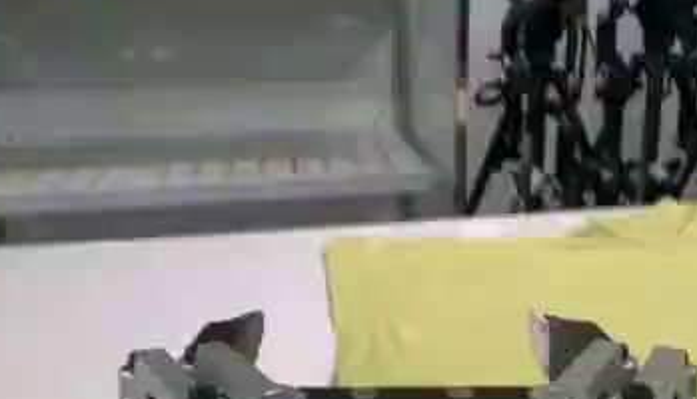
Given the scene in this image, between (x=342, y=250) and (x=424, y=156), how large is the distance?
607mm

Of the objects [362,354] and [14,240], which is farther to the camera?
[14,240]

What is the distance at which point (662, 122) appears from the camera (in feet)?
4.824

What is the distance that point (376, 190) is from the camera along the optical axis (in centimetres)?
114.5

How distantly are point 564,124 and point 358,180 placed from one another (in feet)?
1.266

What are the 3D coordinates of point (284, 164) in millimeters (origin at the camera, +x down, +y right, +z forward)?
(-65, -117, 1218)

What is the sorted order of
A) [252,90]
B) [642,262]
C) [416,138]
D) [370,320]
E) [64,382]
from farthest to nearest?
[252,90], [416,138], [642,262], [370,320], [64,382]

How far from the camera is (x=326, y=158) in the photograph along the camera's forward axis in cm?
125.5

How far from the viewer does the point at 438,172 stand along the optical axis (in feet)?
3.694

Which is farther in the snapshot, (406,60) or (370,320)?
(406,60)

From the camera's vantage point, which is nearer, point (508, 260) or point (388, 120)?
point (508, 260)

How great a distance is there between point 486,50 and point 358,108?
16.25 inches

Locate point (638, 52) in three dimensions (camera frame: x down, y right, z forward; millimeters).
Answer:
(-310, 612, 1364)

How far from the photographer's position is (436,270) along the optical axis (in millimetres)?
598

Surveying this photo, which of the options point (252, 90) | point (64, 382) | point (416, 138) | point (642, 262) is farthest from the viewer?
point (252, 90)

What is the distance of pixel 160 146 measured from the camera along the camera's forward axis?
4.487ft

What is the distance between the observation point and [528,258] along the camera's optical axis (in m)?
0.618

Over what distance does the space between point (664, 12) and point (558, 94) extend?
32.4 cm

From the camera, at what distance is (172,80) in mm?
1436

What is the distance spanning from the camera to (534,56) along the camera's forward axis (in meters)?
1.273

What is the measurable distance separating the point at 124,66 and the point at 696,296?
122.3cm

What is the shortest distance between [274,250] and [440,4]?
607 mm

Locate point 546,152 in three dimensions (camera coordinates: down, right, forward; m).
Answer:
(-0.090, 0.378, 1.251)
